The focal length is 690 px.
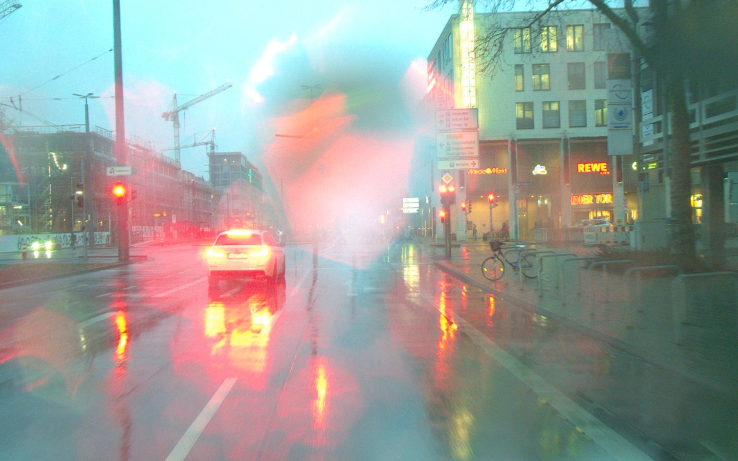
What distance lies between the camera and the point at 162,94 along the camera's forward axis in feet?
106

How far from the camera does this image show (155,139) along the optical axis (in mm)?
32543

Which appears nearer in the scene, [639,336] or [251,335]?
[639,336]

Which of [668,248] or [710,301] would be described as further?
[668,248]

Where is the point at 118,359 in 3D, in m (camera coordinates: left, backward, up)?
(11.70, -32.18, -5.78)

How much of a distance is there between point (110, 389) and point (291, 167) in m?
32.9

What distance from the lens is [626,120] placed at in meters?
29.3

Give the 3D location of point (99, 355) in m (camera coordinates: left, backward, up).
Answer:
(12.50, -31.96, -5.55)

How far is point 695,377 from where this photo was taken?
734 cm

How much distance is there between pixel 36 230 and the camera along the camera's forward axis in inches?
1425

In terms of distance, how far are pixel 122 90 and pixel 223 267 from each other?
17.2m

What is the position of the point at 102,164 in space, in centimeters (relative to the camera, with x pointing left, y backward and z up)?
(1235, -3198, 294)

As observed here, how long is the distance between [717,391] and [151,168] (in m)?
29.6

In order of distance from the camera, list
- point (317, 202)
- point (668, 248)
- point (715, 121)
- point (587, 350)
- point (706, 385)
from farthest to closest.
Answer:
point (317, 202) > point (715, 121) > point (668, 248) > point (587, 350) > point (706, 385)

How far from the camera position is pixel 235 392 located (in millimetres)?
6724

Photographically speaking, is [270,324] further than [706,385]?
Yes

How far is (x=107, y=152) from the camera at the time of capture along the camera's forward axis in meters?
32.0

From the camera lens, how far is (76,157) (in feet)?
103

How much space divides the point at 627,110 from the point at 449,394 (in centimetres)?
1464

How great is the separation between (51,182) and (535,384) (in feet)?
96.5

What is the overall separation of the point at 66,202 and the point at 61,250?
208cm

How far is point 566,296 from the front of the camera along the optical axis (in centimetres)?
1337

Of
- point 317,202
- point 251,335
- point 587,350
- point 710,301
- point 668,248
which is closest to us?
point 587,350
